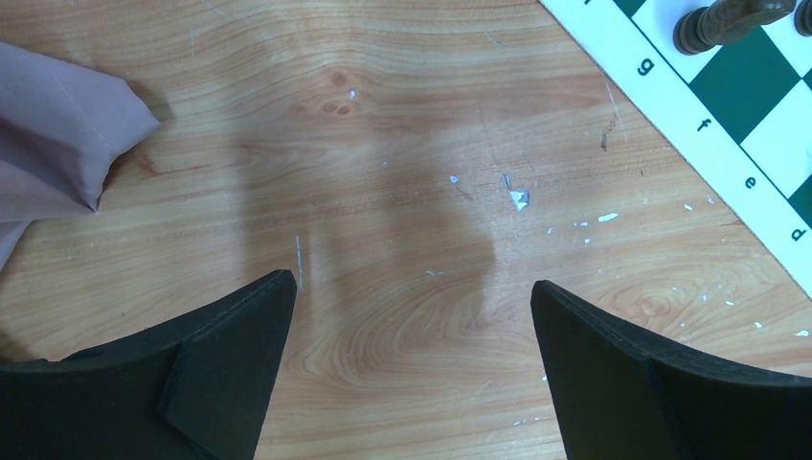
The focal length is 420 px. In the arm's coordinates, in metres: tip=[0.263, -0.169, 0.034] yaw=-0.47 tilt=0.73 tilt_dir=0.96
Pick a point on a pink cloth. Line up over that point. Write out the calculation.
Pink cloth: at (75, 117)
Spot straight below the gripper: (404, 268)
Offset right in the image ≈ -0.109 m
Offset up in the image ≈ 0.057 m
Image right, in the arm's axes = (cos(yaw), sin(yaw)) = (cos(-0.47), sin(-0.47)) = (0.892, -0.453)
Image up, in the arm's axes = (-sin(yaw), cos(yaw)) = (0.453, 0.892)
Move = offset right × image right + offset up × image up = -0.109 × (0.892, -0.453) + 0.057 × (0.453, 0.892) = (-0.071, 0.100) m
New position = tip + move = (0.263, -0.169) + (-0.071, 0.100) = (0.192, -0.069) m
Length of the move = √((-0.071)² + 0.100²) = 0.123 m
Lined up already (within 0.02 m)? 0.123 ≥ 0.02, so no
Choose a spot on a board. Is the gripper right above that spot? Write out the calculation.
Board: at (723, 98)
Spot straight below the gripper: (404, 268)
Offset right in the image ≈ 0.135 m
Offset up in the image ≈ 0.074 m
Image right, in the arm's axes = (cos(yaw), sin(yaw)) = (cos(-0.47), sin(-0.47)) = (0.892, -0.453)
Image up, in the arm's axes = (-sin(yaw), cos(yaw)) = (0.453, 0.892)
Move = offset right × image right + offset up × image up = 0.135 × (0.892, -0.453) + 0.074 × (0.453, 0.892) = (0.154, 0.005) m
New position = tip + move = (0.263, -0.169) + (0.154, 0.005) = (0.417, -0.164) m
Length of the move = √(0.154² + 0.005²) = 0.154 m
Lined up (within 0.02 m)? 0.154 ≥ 0.02, so no
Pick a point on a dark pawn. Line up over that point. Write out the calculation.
Dark pawn: at (717, 24)
Spot straight below the gripper: (404, 268)
Offset right in the image ≈ 0.109 m
Offset up in the image ≈ 0.095 m
Image right, in the arm's axes = (cos(yaw), sin(yaw)) = (cos(-0.47), sin(-0.47)) = (0.892, -0.453)
Image up, in the arm's axes = (-sin(yaw), cos(yaw)) = (0.453, 0.892)
Move = offset right × image right + offset up × image up = 0.109 × (0.892, -0.453) + 0.095 × (0.453, 0.892) = (0.140, 0.035) m
New position = tip + move = (0.263, -0.169) + (0.140, 0.035) = (0.403, -0.134) m
Length of the move = √(0.140² + 0.035²) = 0.144 m
Lined up already (within 0.02 m)? 0.144 ≥ 0.02, so no
